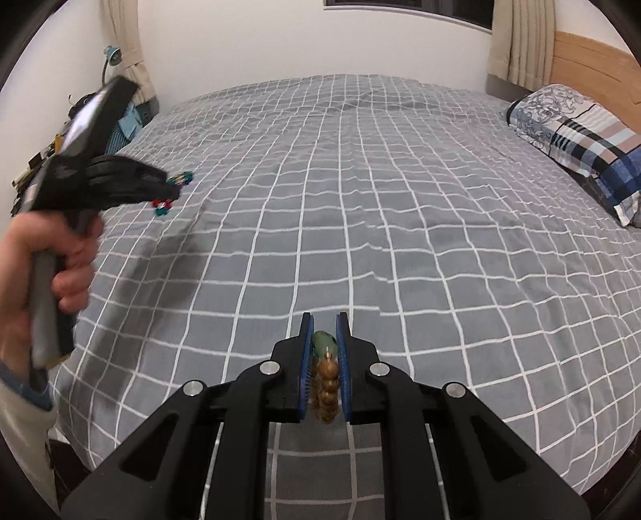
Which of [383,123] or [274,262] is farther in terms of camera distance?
[383,123]

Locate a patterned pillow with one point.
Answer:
(577, 135)

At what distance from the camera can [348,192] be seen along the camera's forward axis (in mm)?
321

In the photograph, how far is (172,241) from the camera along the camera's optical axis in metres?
0.273

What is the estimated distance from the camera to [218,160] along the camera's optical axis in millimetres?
460

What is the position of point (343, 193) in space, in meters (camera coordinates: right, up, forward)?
(0.022, 0.091, 0.321)

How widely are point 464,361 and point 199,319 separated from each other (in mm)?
229

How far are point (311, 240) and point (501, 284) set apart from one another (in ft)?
0.683

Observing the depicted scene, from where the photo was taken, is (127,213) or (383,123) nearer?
(127,213)

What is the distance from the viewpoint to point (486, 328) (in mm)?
178

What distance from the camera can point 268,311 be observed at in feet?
0.668

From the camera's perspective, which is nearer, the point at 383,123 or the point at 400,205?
the point at 400,205

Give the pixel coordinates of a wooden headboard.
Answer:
[593, 60]

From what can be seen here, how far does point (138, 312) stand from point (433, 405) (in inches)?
10.97

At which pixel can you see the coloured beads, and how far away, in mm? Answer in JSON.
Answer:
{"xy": [162, 207], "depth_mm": 227}

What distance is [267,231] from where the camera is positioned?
272 mm

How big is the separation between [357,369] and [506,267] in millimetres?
239

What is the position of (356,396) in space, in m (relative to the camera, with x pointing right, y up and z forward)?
(0.009, -0.041, 0.066)

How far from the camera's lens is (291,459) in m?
0.117

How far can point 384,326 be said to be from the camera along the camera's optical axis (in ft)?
0.629
